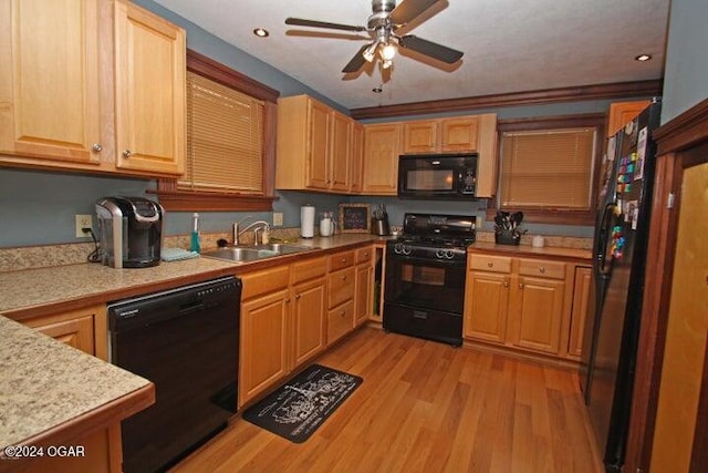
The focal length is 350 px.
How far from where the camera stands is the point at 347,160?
11.9 feet

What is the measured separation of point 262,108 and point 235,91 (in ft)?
1.01

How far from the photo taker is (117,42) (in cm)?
160

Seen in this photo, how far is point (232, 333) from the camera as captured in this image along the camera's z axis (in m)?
1.89

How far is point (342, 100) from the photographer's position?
380cm

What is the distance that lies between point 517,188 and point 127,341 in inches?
135

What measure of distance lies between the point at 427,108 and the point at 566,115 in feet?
4.33

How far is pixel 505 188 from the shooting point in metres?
3.55

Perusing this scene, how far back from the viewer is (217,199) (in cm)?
256

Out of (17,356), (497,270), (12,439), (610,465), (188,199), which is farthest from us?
(497,270)

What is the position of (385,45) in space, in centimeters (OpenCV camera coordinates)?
(16, -97, 177)

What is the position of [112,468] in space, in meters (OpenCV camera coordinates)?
(-0.51, 0.49, 0.73)

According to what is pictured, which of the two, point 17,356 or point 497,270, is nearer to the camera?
point 17,356

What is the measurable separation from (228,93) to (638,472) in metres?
3.19

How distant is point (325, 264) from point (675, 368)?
2049 millimetres

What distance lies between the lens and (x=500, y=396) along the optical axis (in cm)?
240

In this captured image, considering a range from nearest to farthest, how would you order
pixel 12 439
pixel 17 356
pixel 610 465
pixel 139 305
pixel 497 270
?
pixel 12 439
pixel 17 356
pixel 139 305
pixel 610 465
pixel 497 270

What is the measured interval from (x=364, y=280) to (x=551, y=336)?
1665mm

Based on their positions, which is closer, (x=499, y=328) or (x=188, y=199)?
(x=188, y=199)

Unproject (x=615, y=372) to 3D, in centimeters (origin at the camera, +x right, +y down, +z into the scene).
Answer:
(124, 65, 165)

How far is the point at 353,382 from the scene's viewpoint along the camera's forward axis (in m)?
2.48

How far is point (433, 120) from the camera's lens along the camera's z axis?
3508mm

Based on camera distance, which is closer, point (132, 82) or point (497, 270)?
point (132, 82)
